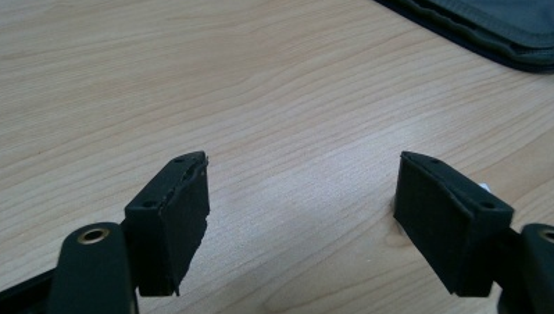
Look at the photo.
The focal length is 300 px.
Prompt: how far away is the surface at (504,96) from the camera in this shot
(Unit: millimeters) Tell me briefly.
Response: The surface at (504,96) sits 190mm from the camera.

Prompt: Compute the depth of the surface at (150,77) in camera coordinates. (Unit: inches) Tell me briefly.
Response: The surface at (150,77) has a depth from the camera of 8in.

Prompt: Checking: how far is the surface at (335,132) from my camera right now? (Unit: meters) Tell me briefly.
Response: The range from the camera to the surface at (335,132) is 0.17m.

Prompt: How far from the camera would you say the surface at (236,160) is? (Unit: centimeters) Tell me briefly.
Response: Seen from the camera, the surface at (236,160) lies at a depth of 16cm.

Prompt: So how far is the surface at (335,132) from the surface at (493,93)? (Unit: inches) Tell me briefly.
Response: The distance of the surface at (335,132) from the surface at (493,93) is about 4in.

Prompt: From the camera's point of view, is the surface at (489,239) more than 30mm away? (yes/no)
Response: Yes

